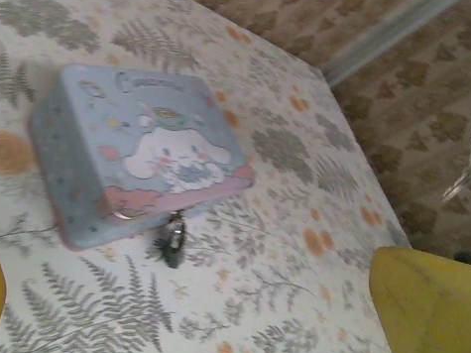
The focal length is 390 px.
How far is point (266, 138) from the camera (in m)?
0.596
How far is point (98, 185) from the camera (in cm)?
25.7
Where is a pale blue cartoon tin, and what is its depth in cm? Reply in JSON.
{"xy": [137, 146], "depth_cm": 29.6}
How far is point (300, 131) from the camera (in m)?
0.693
